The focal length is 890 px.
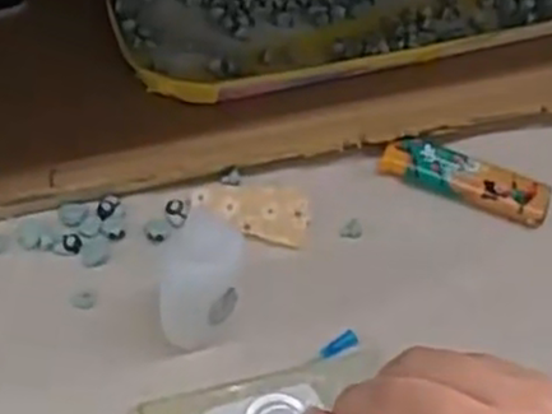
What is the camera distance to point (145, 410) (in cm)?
36.2

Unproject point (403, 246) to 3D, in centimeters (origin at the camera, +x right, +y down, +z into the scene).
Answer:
(5.8, 1.8, 40.9)

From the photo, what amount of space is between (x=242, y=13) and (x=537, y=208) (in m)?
0.173

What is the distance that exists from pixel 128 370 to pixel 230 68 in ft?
0.498

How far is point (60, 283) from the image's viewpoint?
391mm

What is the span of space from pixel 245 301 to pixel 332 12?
163mm

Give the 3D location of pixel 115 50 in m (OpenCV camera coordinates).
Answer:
(-0.080, -0.078, 0.432)

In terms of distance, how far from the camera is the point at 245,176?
1.387ft

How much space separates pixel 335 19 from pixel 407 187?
0.325ft

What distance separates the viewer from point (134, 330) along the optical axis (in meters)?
0.384

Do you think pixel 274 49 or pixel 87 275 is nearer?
pixel 87 275

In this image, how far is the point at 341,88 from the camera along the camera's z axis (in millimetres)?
436

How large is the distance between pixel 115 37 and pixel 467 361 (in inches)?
9.50

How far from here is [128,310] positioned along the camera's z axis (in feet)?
1.270

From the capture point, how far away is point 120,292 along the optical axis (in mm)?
391

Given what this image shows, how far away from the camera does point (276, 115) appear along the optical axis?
42.5cm

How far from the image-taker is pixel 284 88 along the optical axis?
16.93 inches

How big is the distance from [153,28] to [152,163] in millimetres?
76

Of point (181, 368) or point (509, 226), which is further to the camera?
point (509, 226)

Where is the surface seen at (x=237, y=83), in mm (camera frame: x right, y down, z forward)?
(-19, -60, 425)
